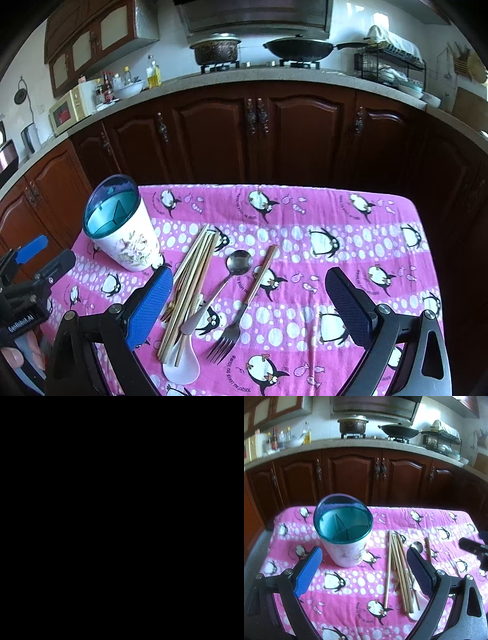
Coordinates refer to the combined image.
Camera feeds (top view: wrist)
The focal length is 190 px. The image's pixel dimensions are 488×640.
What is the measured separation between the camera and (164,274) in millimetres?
101

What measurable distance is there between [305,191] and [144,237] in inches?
11.46

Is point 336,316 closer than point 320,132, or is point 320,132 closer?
point 336,316

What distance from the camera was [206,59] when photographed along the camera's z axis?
62.8cm

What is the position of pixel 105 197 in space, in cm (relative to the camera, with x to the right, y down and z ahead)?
(-25.9, -3.6, 27.5)

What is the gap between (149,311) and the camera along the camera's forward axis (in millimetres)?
78

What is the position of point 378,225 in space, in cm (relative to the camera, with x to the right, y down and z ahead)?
(24.4, 1.5, 28.4)

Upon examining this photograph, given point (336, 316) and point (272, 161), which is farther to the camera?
point (272, 161)

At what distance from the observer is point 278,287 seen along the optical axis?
25.8 cm

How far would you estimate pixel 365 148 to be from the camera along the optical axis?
66.1cm

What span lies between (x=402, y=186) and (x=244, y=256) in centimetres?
96.6

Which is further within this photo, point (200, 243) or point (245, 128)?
point (245, 128)

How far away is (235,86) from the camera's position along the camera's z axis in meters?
0.576

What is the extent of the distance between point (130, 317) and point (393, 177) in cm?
105.0

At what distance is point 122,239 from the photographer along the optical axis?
0.757ft

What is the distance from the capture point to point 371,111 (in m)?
0.544

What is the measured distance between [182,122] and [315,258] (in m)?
0.730

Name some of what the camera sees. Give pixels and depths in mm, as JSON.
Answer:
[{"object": "white spoon", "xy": [183, 365], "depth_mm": 172}]
